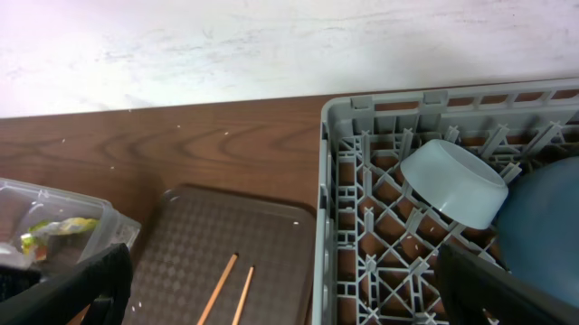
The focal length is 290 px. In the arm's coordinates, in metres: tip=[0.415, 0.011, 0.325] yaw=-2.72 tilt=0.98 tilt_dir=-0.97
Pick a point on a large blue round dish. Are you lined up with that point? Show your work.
Large blue round dish: at (537, 220)
Going straight down, the gripper lands at: (352, 316)
Offset right in the picture ≈ 0.197 m
Offset up in the picture ≈ 0.082 m
Picture right, in the arm's axes = (cos(yaw), sin(yaw)) = (cos(-2.72), sin(-2.72)) = (-0.912, -0.409)
Picture up, in the arm's axes = (-sin(yaw), cos(yaw)) = (0.409, -0.912)
Move = offset right × picture right + offset up × picture up = 0.197 × (-0.912, -0.409) + 0.082 × (0.409, -0.912) = (-0.146, -0.155) m
Goal = tip + move = (0.415, 0.011) + (-0.146, -0.155) = (0.269, -0.144) m
Distance to move = √((-0.146)² + (-0.155)²) = 0.213 m
Lined up (within 0.02 m)? 0.213 ≥ 0.02, so no
